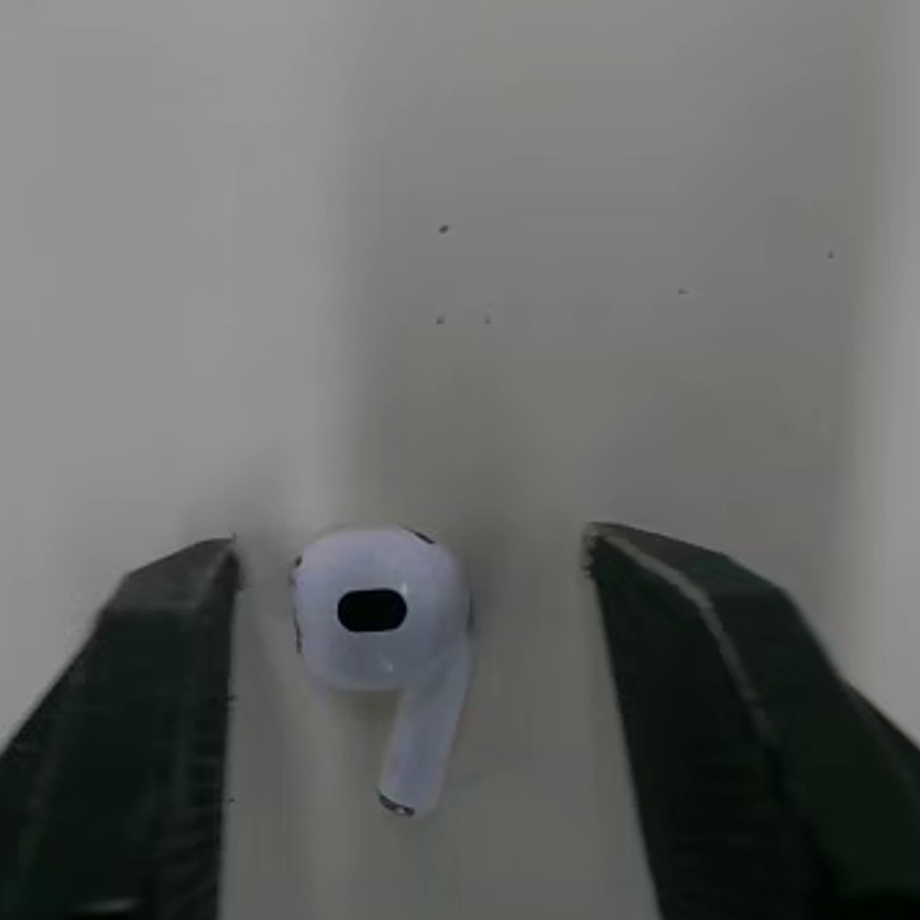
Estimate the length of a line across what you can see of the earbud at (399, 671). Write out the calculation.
True span ≈ 1.6 cm
Edge pixels: (308, 671), (470, 671)
Apparent span = 470 − 308 = 162 px
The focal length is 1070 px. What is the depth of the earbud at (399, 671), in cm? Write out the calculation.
Depth = focal length × true span / apparent span = 1070 × 1.6 / 162 = 10.6 cm
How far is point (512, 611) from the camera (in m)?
0.106
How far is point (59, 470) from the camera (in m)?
0.104
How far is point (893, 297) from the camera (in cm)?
10.0
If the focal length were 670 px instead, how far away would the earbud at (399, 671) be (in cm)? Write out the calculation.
Depth = focal length × true span / apparent span = 670 × 1.6 / 162 = 6.6 cm
